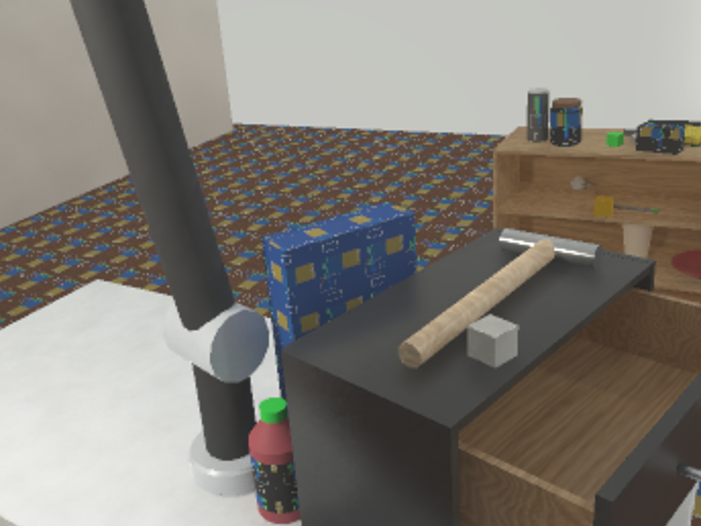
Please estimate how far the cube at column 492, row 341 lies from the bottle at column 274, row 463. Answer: Roughly 11.4in
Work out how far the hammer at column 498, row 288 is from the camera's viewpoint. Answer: Roughly 29.2in
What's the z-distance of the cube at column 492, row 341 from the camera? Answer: Roughly 25.1in
